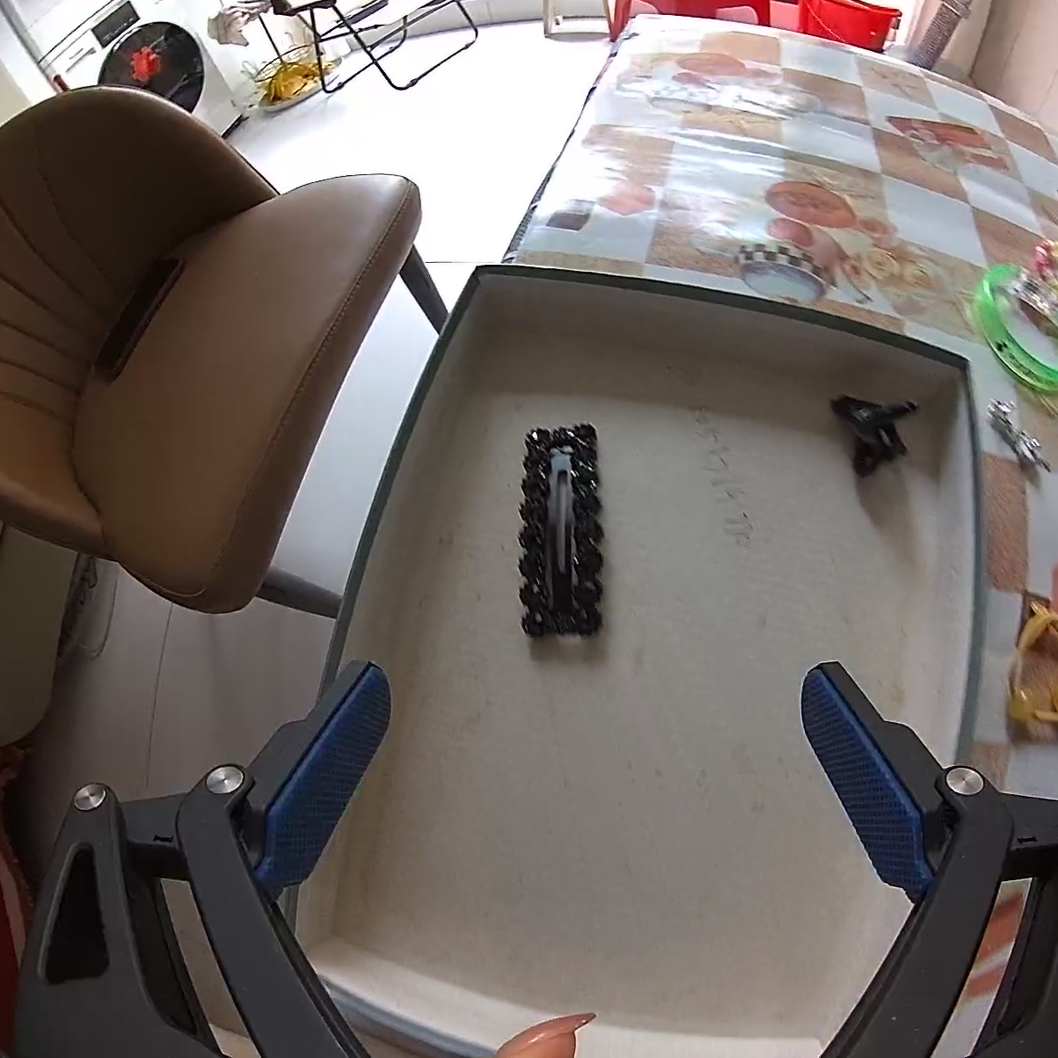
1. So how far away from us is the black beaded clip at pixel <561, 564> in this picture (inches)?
Depth: 7.4 in.
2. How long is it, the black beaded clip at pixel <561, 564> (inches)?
It measures roughly 3.1 in.
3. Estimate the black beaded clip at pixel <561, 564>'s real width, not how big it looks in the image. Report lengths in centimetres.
My estimate is 2.8 cm.
